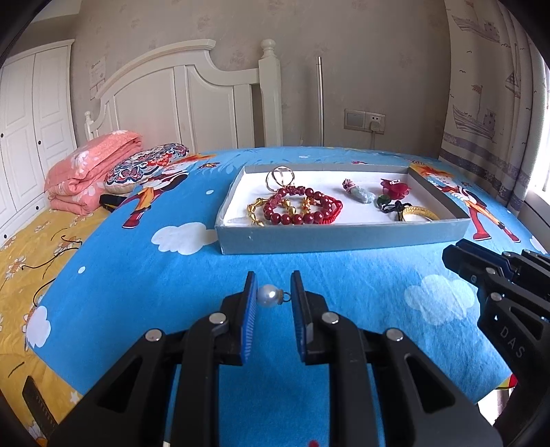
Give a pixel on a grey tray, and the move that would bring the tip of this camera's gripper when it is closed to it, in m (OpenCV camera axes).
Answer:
(343,239), offset (0.063, -0.023, 0.054)

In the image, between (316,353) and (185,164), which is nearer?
(316,353)

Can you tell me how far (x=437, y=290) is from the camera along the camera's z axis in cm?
14.0

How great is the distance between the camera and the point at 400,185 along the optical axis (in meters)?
0.261

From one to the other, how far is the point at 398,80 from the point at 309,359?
3.148 feet

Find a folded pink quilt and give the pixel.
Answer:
(89, 172)

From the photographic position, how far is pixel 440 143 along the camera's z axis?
665 millimetres

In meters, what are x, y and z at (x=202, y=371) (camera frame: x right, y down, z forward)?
(-0.021, 0.042, 0.048)

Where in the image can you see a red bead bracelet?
[292,209]

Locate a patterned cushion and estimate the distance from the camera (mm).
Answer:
(147, 165), 601 mm

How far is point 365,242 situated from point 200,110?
95.2 centimetres

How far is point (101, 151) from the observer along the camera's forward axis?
733mm

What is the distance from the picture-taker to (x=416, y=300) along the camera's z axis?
138 millimetres

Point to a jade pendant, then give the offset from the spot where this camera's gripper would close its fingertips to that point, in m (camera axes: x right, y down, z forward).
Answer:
(359,194), offset (0.114, -0.077, 0.135)

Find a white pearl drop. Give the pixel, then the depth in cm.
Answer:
(269, 294), 11.3 cm

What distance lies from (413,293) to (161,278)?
0.731ft

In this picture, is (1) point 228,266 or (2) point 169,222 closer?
(1) point 228,266

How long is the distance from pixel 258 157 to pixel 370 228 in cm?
34.0

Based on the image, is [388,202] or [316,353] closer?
[316,353]

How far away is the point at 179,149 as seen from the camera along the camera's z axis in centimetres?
71.2

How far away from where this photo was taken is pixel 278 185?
306 millimetres

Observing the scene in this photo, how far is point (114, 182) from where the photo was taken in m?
0.566

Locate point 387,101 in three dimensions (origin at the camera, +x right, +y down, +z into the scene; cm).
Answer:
(45.7, -50.6, 66.0)
